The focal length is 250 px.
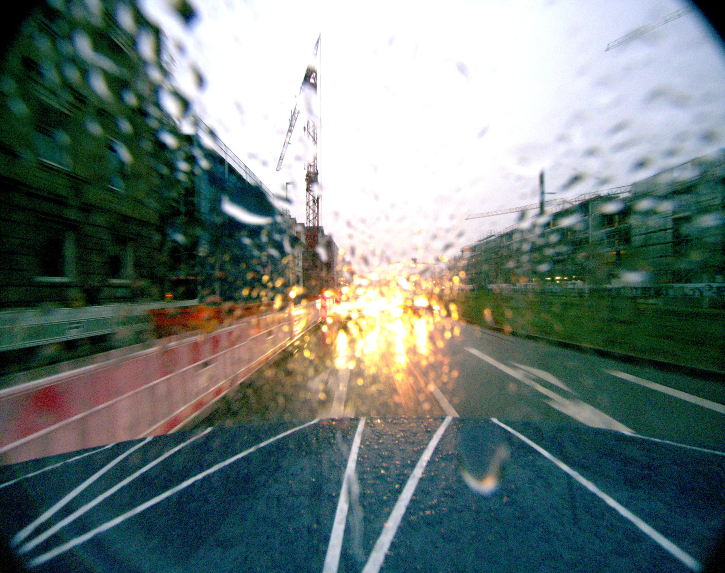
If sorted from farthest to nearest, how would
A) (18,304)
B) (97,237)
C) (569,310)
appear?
(569,310)
(97,237)
(18,304)

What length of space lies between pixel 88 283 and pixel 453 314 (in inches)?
600

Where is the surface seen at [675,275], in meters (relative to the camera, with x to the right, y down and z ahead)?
(50.56, -2.27, 41.34)

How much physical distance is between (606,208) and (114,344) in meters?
70.5

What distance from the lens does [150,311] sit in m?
8.80

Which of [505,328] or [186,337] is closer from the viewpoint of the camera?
[186,337]

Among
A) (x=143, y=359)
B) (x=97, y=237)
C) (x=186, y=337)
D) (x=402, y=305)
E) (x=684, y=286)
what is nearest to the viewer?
(x=186, y=337)

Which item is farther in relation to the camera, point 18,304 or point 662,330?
point 662,330

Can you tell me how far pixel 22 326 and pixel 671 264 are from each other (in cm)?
6338

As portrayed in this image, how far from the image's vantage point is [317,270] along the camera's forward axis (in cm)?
2363

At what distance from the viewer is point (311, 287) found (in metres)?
23.6

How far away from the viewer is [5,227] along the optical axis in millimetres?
6749

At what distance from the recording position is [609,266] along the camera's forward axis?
5182 centimetres

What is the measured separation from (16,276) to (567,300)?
146 feet

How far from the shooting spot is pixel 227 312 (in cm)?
612

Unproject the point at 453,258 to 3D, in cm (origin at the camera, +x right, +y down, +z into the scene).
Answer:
(1065, -361, 3031)

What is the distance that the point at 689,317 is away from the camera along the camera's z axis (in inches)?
544

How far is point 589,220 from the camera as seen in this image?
5267 centimetres

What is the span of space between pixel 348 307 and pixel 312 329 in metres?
2.14

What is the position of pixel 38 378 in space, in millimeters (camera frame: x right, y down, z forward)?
(-6519, 1785, 5101)

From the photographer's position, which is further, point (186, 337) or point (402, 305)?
point (402, 305)

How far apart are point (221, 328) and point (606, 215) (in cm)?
6766

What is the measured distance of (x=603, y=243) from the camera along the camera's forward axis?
51.9 metres
